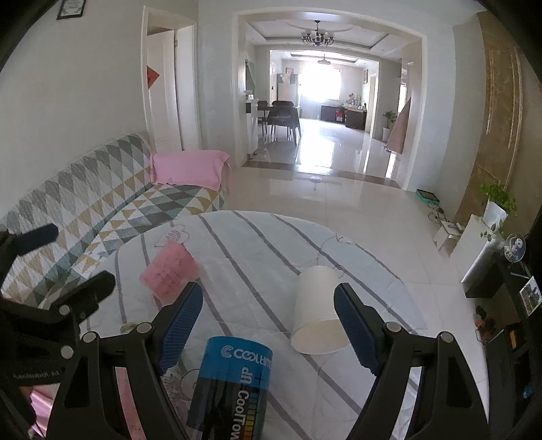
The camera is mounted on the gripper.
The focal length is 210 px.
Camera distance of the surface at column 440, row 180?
approximately 190 cm
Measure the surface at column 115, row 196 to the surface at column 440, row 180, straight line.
approximately 327 cm
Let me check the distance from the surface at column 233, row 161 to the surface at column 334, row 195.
approximately 130 cm
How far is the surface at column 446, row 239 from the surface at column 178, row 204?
approximately 203 cm
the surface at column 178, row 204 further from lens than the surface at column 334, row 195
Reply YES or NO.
NO
